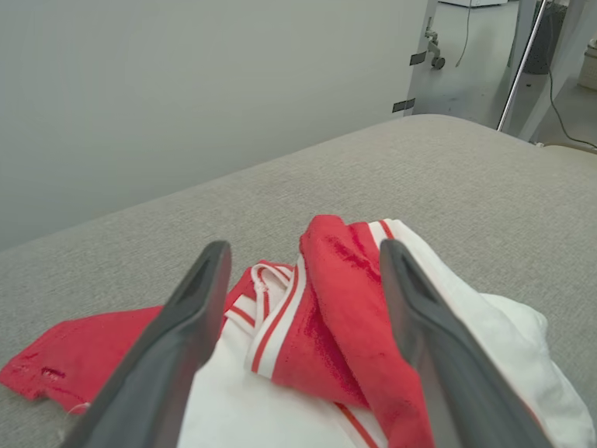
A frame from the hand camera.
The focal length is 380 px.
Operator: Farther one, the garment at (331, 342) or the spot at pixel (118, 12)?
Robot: That's the spot at pixel (118, 12).
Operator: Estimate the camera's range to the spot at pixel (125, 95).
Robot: About 48.6 cm.
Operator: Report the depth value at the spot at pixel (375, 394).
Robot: It's roughly 17.0 cm from the lens.
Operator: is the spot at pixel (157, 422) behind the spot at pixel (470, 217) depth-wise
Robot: No.
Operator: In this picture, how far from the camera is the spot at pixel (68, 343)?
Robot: Looks like 21.0 cm.
